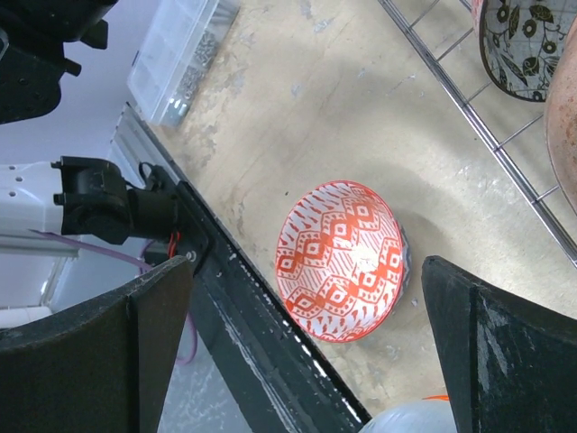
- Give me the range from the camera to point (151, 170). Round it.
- Around 61 cm.
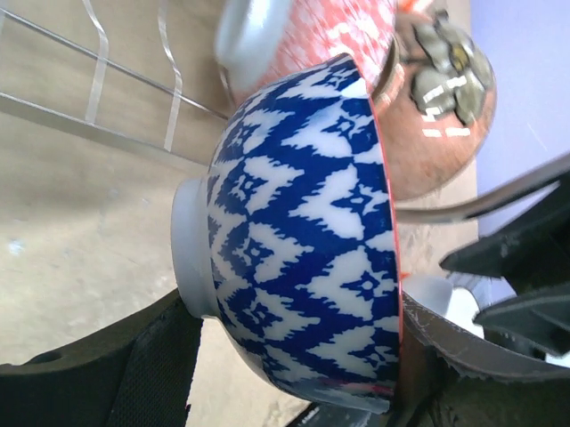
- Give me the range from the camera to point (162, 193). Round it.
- Around 25 cm.
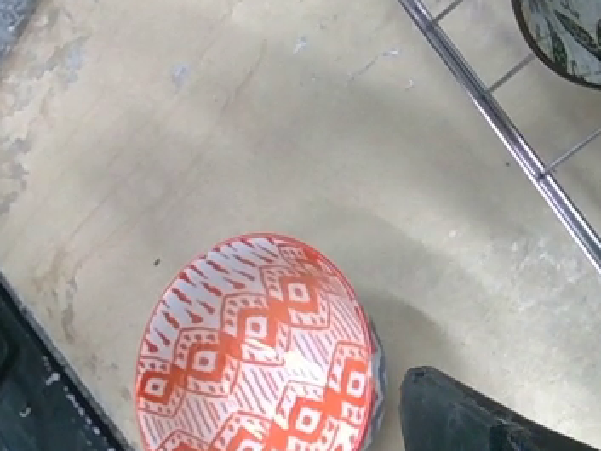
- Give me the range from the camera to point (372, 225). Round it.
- Around 34 cm.
